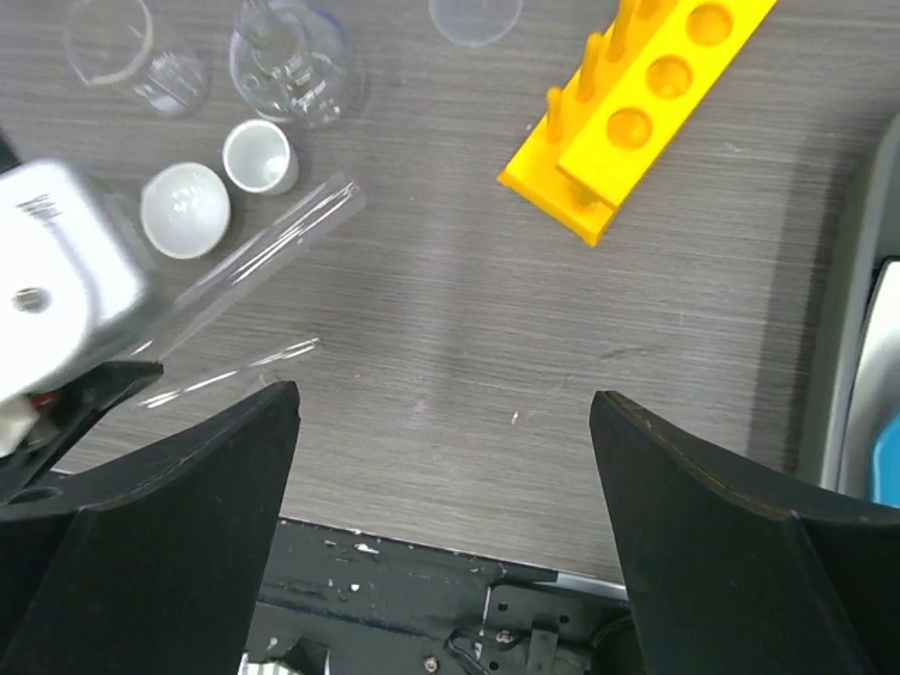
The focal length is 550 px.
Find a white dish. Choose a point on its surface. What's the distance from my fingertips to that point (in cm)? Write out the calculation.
Where the fingertips would meet: pixel (441, 403), depth ≈ 14.9 cm
White dish: pixel (186, 207), depth ≈ 37.9 cm
Ahead = object depth - fingertip depth = 37.9 - 14.9 = 23.0 cm
Right of the fingertips ≈ -18.1 cm
Down from the fingertips ≈ -10.8 cm
Total distance = √(ahead² + right² + down²) = √(23.0² + (-18.1)² + (-10.8)²) = 31.2 cm
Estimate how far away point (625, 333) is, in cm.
35.9
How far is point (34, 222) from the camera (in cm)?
11.2
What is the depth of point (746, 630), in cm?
7.3
